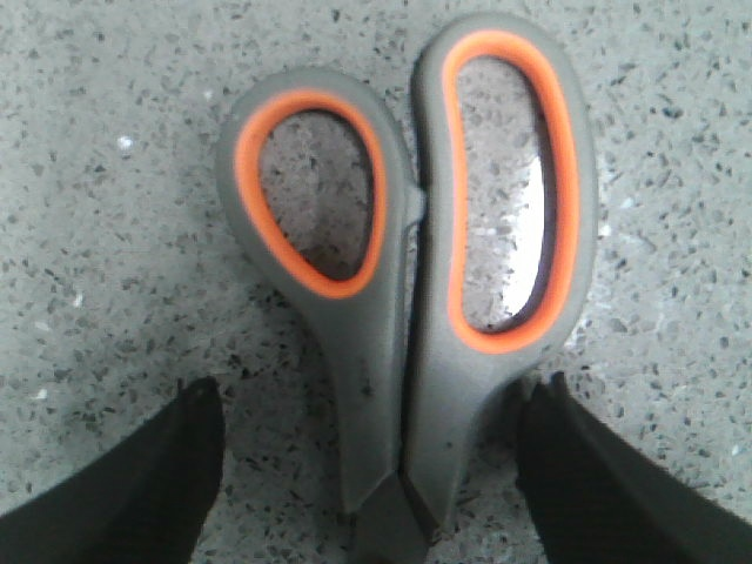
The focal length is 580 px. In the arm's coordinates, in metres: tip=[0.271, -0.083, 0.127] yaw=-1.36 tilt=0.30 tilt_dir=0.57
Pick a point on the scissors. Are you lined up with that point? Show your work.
Scissors: pixel (411, 400)
Spot straight below the gripper: (376, 418)
Error right in the image ~ 0.007 m
Error up in the image ~ 0.004 m
Image right, in the arm's axes = (cos(yaw), sin(yaw)) = (cos(-1.36), sin(-1.36)) = (0.209, -0.978)
Image up, in the arm's axes = (-sin(yaw), cos(yaw)) = (0.978, 0.209)
Move = error right * image right + error up * image up = 0.007 * (0.209, -0.978) + 0.004 * (0.978, 0.209) = (0.005, -0.006) m
New position = tip + move = (0.271, -0.083) + (0.005, -0.006) = (0.276, -0.089) m
Distance to move = sqrt(0.005**2 + (-0.006)**2) = 0.008 m
Lined up (within 0.02 m)? 0.008 < 0.02, so yes
